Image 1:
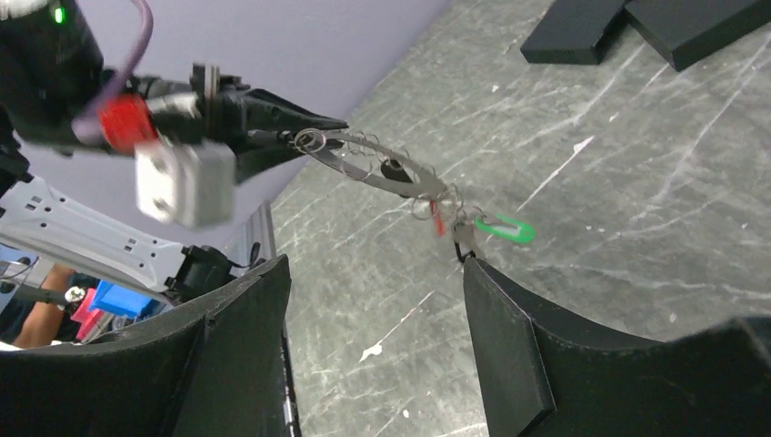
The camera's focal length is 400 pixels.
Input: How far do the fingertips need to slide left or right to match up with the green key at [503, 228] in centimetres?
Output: My estimate is 11.3 centimeters right.
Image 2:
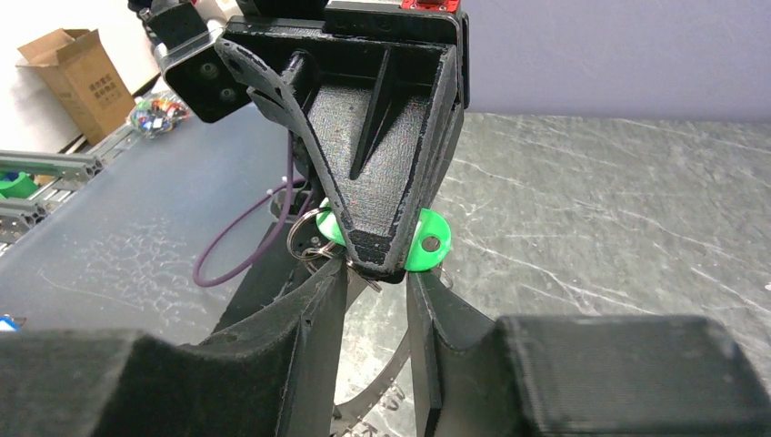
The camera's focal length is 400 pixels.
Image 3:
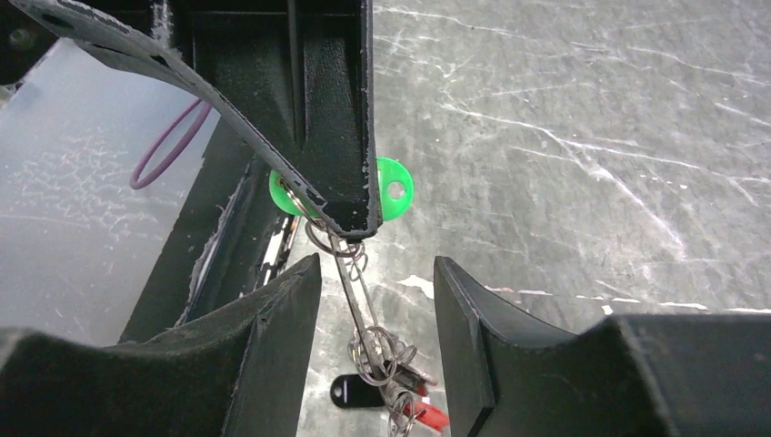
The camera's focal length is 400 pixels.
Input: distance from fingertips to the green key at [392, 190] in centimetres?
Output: About 3.0 centimeters straight-line.
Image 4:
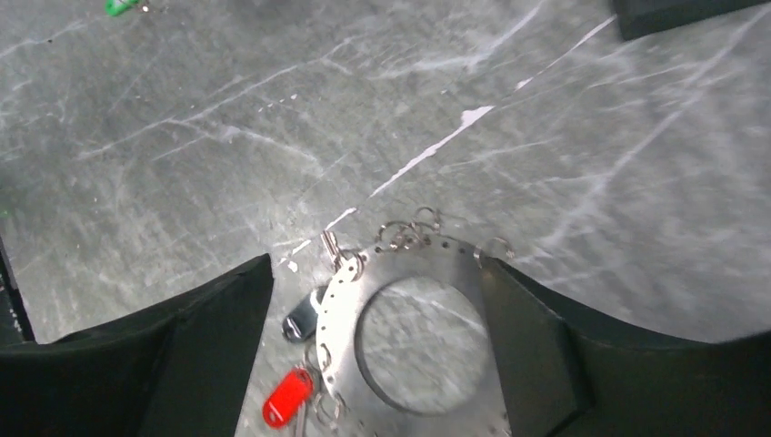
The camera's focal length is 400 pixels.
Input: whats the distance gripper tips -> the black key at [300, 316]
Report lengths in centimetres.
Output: 15.4 centimeters away.
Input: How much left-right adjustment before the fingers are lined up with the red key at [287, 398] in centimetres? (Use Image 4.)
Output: Something like 6.8 centimeters left.
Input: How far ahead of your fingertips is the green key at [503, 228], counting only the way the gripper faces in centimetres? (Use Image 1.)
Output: Approximately 15.9 centimeters.
